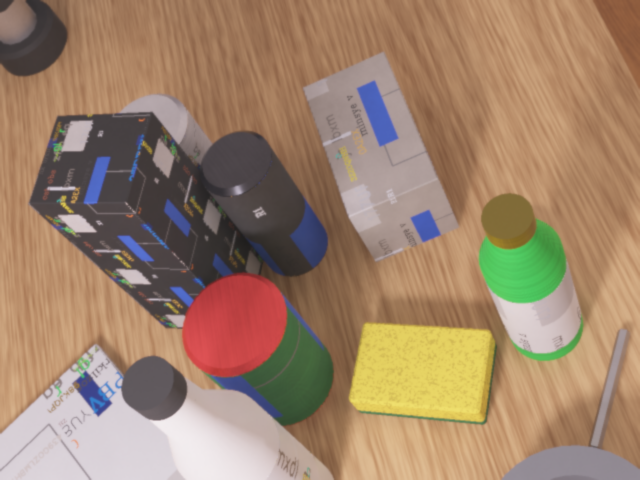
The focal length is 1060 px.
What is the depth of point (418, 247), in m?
0.80
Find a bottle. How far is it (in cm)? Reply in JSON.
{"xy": [215, 428], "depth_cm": 58.7}
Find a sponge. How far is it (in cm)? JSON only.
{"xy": [424, 372], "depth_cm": 72.4}
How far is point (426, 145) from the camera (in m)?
0.84
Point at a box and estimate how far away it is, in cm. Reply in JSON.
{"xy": [138, 210], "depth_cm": 66.1}
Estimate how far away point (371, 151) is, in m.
0.77
